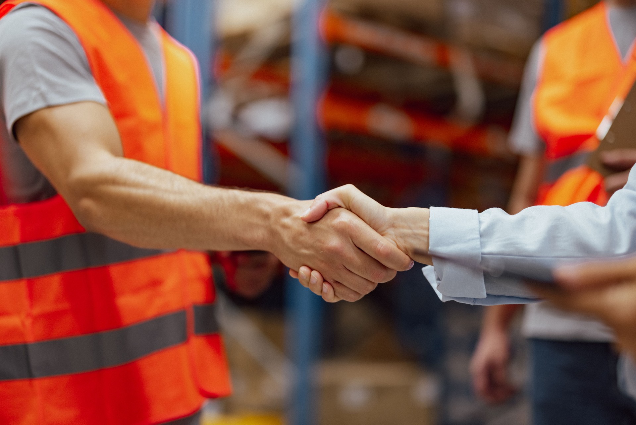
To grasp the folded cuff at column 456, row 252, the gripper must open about 5.7 centimetres.
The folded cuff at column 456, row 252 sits 88.5 centimetres from the camera.
